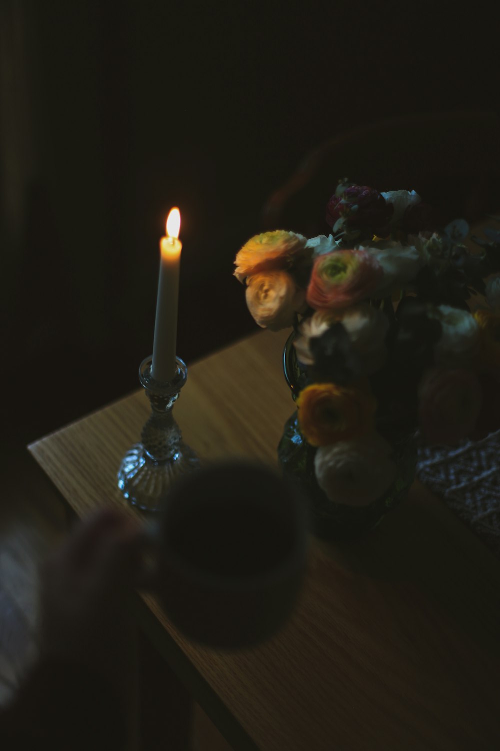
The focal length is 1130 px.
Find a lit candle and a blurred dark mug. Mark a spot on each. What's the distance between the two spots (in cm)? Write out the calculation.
Lit candle: pixel (168, 301), depth ≈ 94.2 cm
Blurred dark mug: pixel (232, 552), depth ≈ 70.0 cm
Difference in the image plane ≈ 18.1 cm
Depth difference = 94.2 − 70.0 = 24.2 cm
Straight-line distance = √(difference in the image plane² + depth difference²) = √(18.1² + 24.2²) = 30.2 cm
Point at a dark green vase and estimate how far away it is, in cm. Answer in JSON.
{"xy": [305, 474], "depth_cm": 101.3}
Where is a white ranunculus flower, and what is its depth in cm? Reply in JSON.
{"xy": [357, 330], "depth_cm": 83.1}
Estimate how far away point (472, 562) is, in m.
1.075
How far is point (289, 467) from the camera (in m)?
1.028
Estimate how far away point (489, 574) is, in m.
1.068
